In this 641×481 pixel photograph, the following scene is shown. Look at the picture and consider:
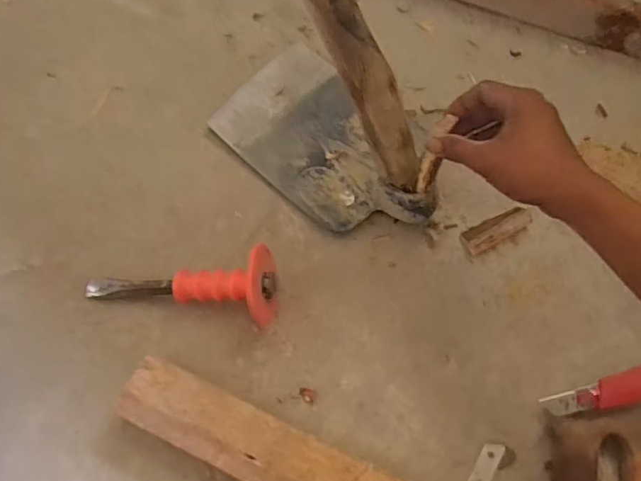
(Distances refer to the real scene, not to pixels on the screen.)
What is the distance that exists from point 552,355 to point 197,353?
35.9 cm

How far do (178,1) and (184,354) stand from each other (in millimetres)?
475

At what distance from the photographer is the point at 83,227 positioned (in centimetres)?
57.9

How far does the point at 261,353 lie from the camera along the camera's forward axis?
1.707 ft

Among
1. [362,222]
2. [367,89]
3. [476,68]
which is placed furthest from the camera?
[476,68]

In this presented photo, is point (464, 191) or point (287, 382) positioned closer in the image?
point (287, 382)

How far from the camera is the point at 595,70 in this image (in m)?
0.628

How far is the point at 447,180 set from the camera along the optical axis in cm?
59.5

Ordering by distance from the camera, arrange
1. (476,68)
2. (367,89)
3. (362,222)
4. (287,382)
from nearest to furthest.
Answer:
(367,89), (287,382), (362,222), (476,68)

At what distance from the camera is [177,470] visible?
485 millimetres

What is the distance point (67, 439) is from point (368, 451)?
28.9 cm

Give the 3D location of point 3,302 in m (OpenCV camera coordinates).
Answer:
(-0.327, 0.064, 0.538)

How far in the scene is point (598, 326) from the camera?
516 mm

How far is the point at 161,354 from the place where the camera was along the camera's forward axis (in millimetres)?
526

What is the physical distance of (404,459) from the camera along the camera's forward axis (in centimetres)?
48.2

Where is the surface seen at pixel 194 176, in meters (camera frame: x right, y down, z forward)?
(-0.148, -0.076, 0.604)

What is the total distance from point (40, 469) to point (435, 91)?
58.5 centimetres

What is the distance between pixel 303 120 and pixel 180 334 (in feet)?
0.921

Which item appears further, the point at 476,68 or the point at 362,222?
the point at 476,68

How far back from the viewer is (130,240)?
57.7 centimetres

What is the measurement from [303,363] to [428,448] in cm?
14.4

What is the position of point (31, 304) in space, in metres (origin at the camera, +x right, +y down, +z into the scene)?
(-0.300, 0.066, 0.540)
